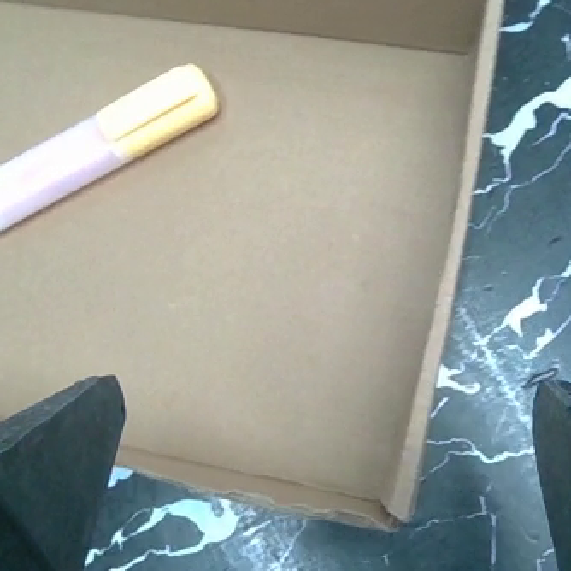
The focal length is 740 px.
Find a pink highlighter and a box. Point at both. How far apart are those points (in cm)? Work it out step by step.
Pink highlighter: at (170, 105), depth ≈ 29.2 cm
Box: at (235, 276), depth ≈ 28.8 cm
Offset across the image ≈ 7.3 cm
Depth offset = 29.2 - 28.8 = 0.4 cm
Distance = √(offset across the image² + depth offset²) = √(7.3² + 0.4²) = 7.3 cm
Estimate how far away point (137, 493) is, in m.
0.278
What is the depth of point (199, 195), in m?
0.297
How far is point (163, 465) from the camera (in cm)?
24.3
